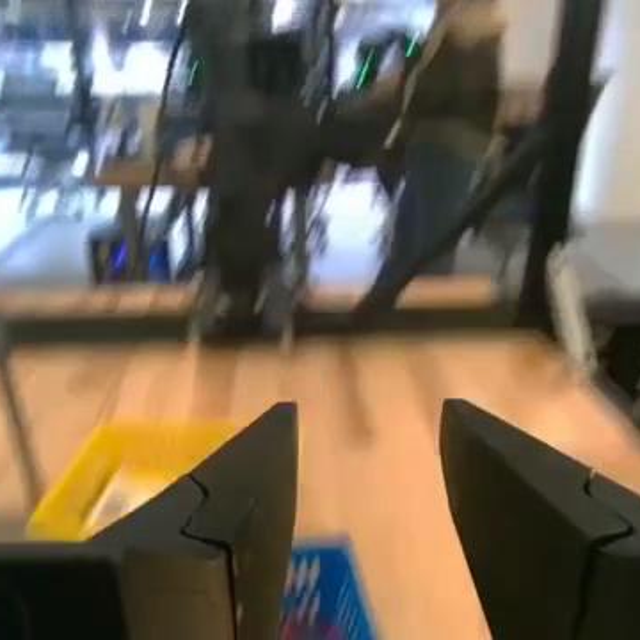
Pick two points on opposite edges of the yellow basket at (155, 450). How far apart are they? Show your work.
True size ≈ 12.0 cm
Edge pixels: (27, 526), (183, 424)
Apparent size = √((183 − 27)² + (526 − 424)²) = 186 px
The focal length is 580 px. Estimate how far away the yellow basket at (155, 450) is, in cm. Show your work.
Distance from the camera = focal length × true size ÷ apparent size = 580 × 12.0 ÷ 186 = 37.4 cm
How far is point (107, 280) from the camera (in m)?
2.565
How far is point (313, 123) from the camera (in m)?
0.400
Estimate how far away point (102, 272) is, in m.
2.574
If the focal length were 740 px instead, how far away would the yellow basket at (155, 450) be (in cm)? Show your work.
Distance from the camera = focal length × true size ÷ apparent size = 740 × 12.0 ÷ 186 = 47.7 cm
